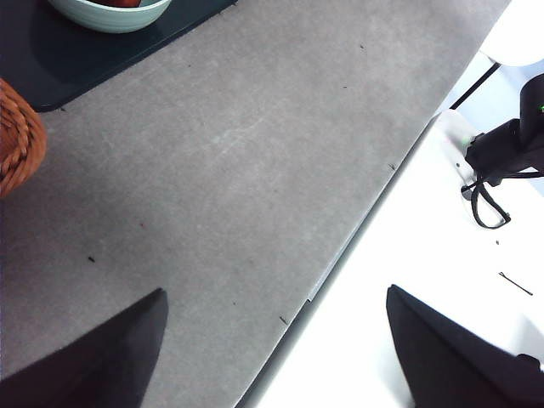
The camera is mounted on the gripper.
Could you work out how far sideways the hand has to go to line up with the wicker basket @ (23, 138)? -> left by 152 mm
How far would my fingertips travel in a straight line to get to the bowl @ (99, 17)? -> 275 mm
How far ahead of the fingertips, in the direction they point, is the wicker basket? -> 124 mm
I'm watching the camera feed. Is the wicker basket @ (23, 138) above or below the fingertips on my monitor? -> above
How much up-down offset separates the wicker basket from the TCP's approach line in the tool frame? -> up by 27 mm
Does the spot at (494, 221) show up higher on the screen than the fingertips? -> yes
